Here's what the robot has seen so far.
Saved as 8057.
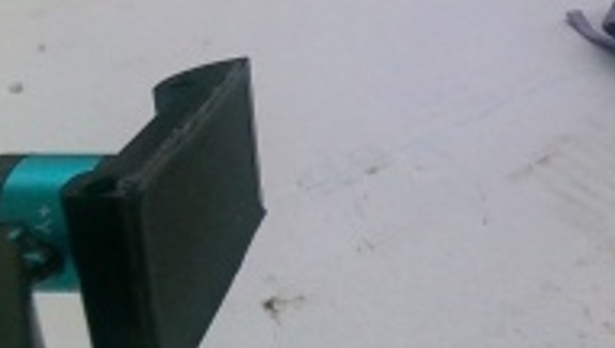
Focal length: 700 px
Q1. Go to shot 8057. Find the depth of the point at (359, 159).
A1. Close to 11.1 inches.

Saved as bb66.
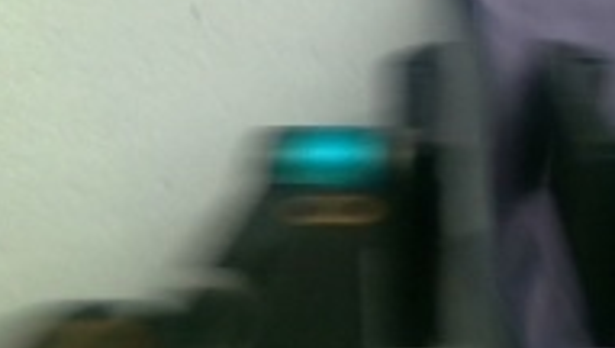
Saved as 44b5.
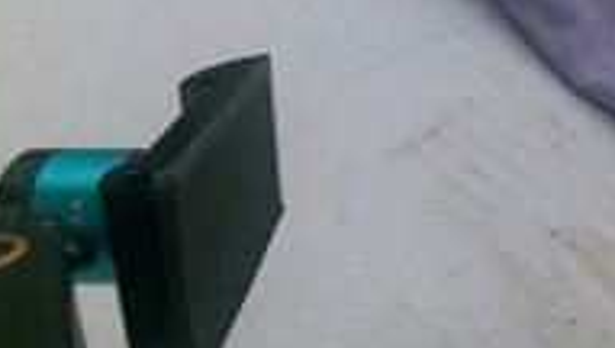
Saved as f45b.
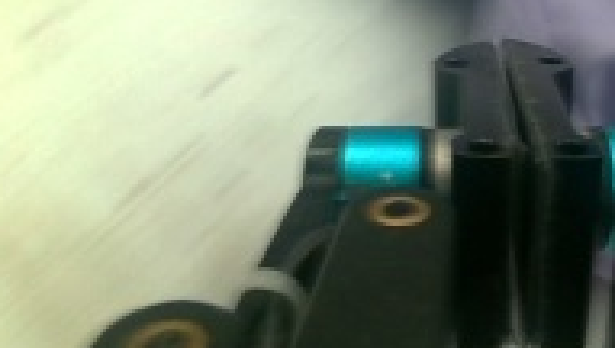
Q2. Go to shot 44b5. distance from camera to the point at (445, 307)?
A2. Around 7.8 inches.

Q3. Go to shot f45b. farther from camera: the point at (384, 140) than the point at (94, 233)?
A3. nope

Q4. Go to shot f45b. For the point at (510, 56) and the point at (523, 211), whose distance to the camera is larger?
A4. the point at (510, 56)

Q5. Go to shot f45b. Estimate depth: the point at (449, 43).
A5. Roughly 5.5 inches from the viewpoint.

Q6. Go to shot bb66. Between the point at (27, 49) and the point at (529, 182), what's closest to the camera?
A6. the point at (529, 182)

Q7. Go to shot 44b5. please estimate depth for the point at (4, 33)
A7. Approximately 10.3 inches.

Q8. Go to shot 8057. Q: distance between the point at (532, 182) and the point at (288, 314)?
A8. Just about 4.6 inches.

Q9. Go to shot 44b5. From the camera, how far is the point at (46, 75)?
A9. About 9.8 inches from the camera.

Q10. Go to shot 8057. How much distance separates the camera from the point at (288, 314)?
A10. Depth: 8.8 inches.

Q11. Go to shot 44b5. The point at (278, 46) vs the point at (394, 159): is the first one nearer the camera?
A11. nope

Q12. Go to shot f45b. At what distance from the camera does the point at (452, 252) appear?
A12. 2.7 inches.

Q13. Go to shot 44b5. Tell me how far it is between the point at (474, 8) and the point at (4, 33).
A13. It comes to 7.2 inches.

